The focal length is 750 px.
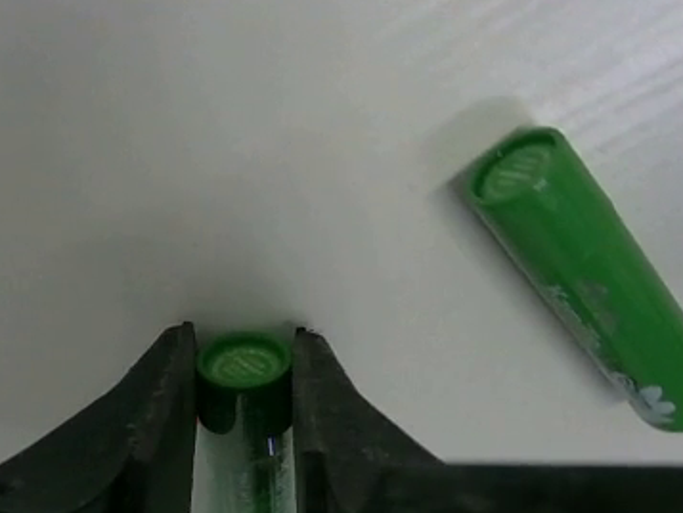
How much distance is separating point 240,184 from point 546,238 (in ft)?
0.179

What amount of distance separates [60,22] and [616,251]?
0.102 metres

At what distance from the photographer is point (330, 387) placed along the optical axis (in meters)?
0.109

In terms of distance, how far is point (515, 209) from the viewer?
0.426 feet

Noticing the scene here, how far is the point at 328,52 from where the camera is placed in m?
0.127

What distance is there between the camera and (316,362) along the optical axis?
0.397 ft

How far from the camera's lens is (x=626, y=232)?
0.136 metres

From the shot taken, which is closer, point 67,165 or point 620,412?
point 67,165

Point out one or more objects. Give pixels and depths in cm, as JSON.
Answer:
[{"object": "green tube", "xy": [245, 490], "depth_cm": 13.9}]

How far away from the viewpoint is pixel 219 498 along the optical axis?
144mm

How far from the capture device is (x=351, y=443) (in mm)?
88

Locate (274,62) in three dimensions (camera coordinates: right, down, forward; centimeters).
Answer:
(-1.1, -3.3, 12.7)

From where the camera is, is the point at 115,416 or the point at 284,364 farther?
the point at 284,364

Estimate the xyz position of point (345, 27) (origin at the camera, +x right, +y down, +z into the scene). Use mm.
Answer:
(0, -38, 125)

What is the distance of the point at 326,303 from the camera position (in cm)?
14.9

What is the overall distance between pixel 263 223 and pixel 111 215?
0.092 feet
